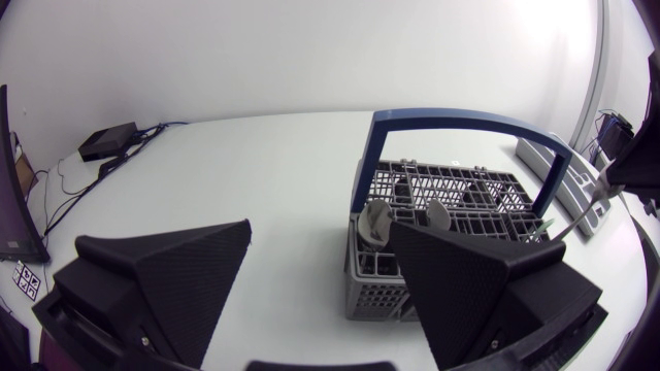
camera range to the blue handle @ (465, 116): 132 millimeters
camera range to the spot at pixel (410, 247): 88 millimeters
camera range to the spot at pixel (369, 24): 513 millimeters
